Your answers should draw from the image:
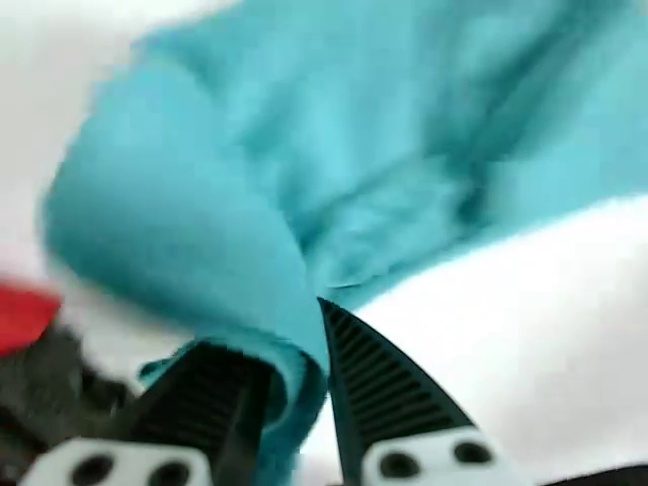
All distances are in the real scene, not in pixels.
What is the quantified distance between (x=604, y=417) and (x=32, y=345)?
11.24 inches

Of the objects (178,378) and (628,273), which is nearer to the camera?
(178,378)

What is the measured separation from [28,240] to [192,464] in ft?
0.531

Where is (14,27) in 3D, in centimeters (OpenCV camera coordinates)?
(-10.4, -7.2, 15.3)

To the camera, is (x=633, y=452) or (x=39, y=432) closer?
(x=39, y=432)

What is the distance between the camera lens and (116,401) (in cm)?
21.4

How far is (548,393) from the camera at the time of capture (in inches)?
9.44

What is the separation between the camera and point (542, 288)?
0.208m

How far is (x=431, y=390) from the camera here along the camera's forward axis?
92 millimetres

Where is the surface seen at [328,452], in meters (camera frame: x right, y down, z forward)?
(0.002, 0.120, 0.260)

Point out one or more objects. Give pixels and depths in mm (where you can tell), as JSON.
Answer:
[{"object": "desk", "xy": [527, 305], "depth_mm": 213}, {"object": "teal shirt", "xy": [305, 152]}]

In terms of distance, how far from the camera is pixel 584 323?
21.9cm

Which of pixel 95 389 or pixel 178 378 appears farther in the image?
pixel 95 389

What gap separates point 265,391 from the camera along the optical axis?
0.105 m

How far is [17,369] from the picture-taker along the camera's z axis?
191 mm

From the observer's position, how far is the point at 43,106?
0.165m

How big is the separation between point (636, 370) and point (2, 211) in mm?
303

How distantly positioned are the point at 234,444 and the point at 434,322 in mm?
152
